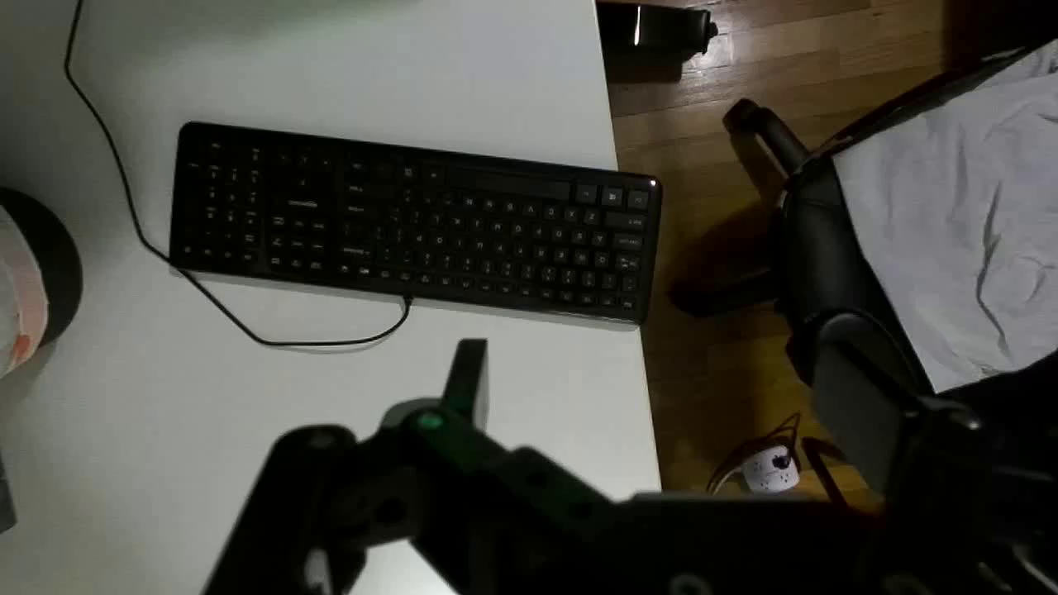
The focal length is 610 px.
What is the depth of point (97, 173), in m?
0.571
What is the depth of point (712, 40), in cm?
120.9
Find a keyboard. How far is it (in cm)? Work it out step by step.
Pixel: (397, 218)
Opposite edges: (173, 194), (656, 252)
Apparent size = √((656 − 173)² + (252 − 194)²) = 486 px
Physical size ≈ 44.2 cm
Distance = focal length × physical size / apparent size = 610 × 44.2 / 486 = 55.5 cm
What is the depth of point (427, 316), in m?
0.580
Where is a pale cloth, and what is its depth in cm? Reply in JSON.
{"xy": [950, 223], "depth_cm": 77.1}
